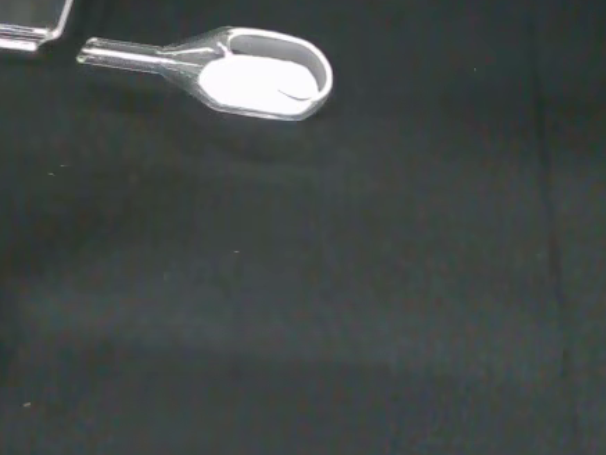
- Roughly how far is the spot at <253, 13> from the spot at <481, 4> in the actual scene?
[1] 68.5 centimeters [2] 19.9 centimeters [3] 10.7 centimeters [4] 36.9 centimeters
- [3] 10.7 centimeters
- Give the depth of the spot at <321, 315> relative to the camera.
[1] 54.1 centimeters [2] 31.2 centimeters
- [2] 31.2 centimeters
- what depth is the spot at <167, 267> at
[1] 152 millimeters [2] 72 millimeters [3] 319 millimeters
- [3] 319 millimeters
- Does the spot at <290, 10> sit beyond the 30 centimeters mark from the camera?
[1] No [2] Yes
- [2] Yes
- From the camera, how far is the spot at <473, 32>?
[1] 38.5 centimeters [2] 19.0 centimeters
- [1] 38.5 centimeters
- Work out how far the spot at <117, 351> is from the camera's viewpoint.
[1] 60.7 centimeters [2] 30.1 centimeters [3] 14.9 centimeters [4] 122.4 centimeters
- [2] 30.1 centimeters
